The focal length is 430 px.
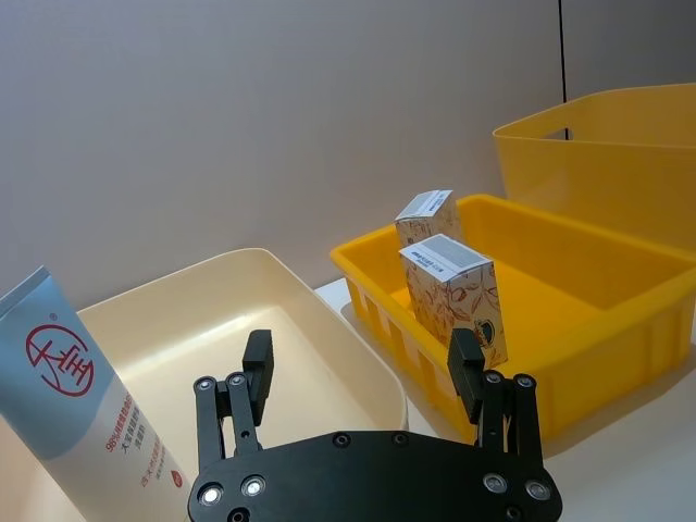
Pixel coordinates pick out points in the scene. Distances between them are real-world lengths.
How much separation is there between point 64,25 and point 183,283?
248 millimetres

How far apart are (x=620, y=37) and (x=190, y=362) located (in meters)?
0.672

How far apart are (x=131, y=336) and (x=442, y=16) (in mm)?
479

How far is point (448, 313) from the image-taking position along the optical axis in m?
0.262

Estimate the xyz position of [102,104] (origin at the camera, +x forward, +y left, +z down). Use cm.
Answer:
(38.3, 22.1, -14.3)

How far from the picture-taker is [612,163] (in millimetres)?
369

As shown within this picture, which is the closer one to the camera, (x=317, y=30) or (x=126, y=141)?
(x=126, y=141)

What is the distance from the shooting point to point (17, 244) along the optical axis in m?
0.397

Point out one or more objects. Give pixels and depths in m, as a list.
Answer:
- cream bin (327, 327): 0.320 m
- blue tube (76, 404): 0.194 m

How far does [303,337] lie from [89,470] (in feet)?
0.747

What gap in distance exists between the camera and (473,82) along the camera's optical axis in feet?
1.674

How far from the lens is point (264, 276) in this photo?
46.2 cm

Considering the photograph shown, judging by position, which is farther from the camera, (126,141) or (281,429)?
(126,141)

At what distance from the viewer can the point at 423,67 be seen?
1.580ft

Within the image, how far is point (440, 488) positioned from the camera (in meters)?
0.109

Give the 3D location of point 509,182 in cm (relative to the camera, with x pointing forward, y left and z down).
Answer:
(50.5, -19.2, -9.6)

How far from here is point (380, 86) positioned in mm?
470

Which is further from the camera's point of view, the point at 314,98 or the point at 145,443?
the point at 314,98
